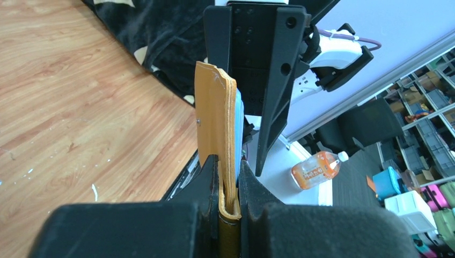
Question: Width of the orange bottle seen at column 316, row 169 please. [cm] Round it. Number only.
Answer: 9

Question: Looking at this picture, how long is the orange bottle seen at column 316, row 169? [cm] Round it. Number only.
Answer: 20

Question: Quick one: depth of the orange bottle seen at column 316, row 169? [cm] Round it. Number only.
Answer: 79

